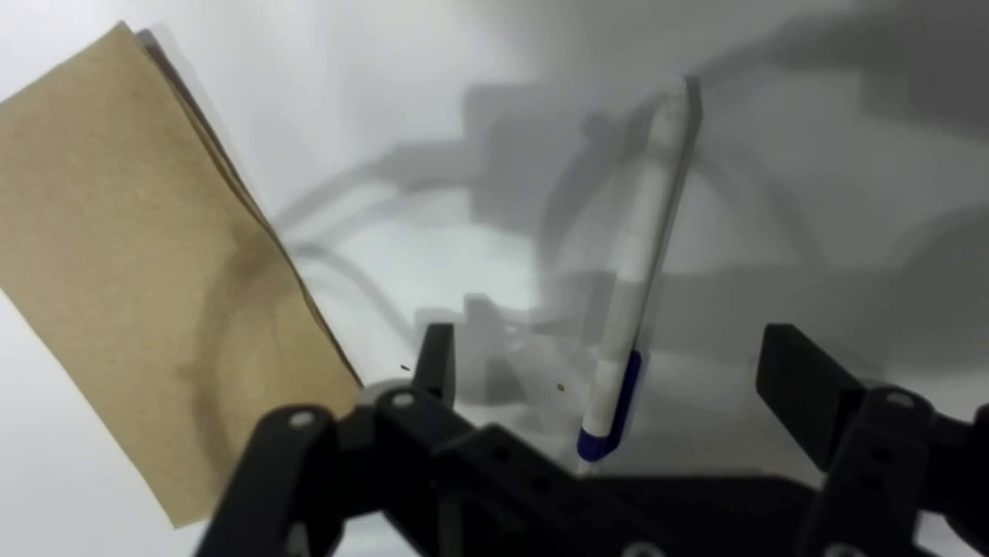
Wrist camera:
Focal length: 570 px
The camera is 0.178 m above the work surface.
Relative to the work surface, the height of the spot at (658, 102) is 0.000 m.
